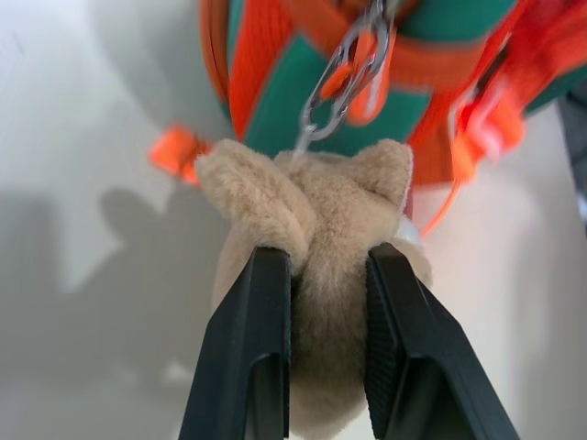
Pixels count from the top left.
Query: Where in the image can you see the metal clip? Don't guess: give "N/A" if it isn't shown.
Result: [338, 75]
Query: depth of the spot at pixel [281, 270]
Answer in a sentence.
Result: It's roughly 7.2 cm from the lens.
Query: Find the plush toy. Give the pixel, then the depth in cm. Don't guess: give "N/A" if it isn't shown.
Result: [321, 230], 8.6 cm
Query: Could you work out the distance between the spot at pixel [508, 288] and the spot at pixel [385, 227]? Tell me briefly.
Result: Around 18.4 cm, point to point.
